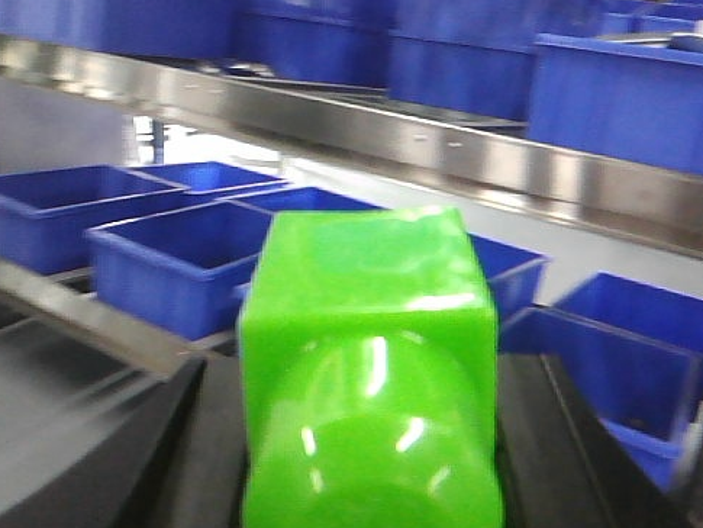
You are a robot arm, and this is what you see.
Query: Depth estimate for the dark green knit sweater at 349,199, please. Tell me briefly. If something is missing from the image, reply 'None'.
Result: None
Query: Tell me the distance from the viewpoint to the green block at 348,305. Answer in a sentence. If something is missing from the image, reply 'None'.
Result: From where the picture was taken, the green block at 348,305 is about 9.1 cm away.
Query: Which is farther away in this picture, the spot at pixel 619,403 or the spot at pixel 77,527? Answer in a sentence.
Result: As for the spot at pixel 619,403 and the spot at pixel 77,527, the farther away is the spot at pixel 619,403.
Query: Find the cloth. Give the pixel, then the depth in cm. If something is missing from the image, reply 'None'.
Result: None
